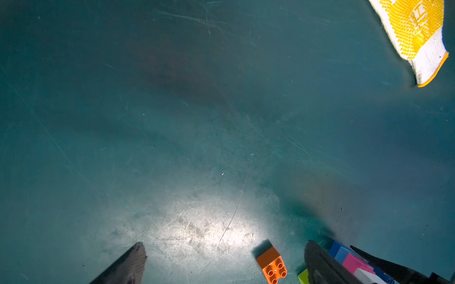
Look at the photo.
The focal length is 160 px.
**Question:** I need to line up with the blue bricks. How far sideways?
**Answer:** right by 188 millimetres

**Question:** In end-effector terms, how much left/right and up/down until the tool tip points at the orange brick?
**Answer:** right by 64 millimetres / down by 141 millimetres

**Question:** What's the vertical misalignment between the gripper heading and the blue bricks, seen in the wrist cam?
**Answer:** down by 169 millimetres

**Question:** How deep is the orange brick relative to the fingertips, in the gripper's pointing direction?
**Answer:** roughly 66 millimetres

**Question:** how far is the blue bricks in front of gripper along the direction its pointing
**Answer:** roughly 96 millimetres

